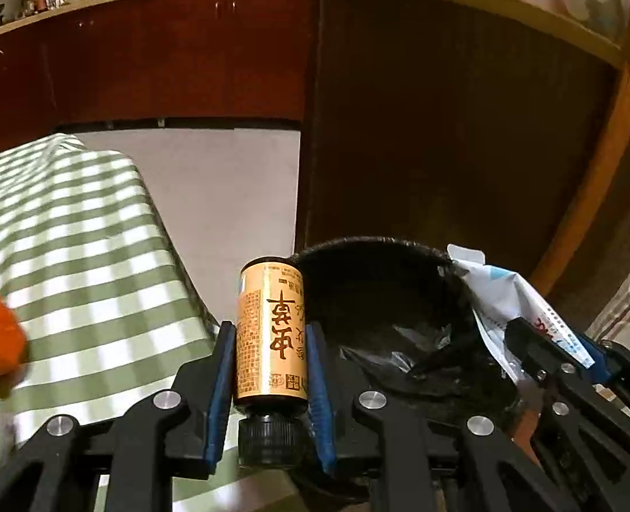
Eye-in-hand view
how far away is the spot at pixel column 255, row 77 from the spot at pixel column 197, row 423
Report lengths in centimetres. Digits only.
165.8
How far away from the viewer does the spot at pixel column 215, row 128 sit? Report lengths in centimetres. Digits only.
166.7
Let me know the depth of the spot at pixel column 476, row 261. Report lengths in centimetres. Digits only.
17.4
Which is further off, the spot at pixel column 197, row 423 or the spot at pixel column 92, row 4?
spot at pixel column 92, row 4
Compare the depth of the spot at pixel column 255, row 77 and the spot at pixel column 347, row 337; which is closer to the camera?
spot at pixel column 347, row 337
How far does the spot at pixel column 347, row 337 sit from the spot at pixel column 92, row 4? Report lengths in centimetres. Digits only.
181.6
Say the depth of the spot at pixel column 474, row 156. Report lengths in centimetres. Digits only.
54.2
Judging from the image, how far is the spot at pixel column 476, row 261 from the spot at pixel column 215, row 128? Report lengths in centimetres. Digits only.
172.9
